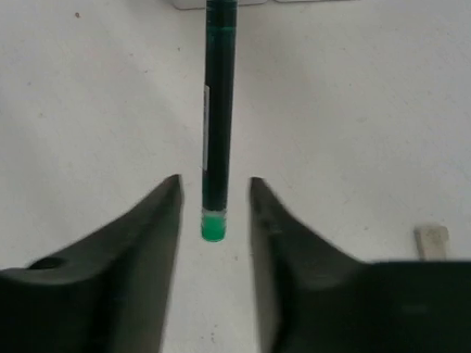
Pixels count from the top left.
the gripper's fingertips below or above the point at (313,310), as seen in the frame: Above
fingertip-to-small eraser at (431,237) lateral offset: Right 5.9 in
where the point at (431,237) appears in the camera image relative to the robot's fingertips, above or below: Below
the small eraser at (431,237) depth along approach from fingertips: 2.3 in
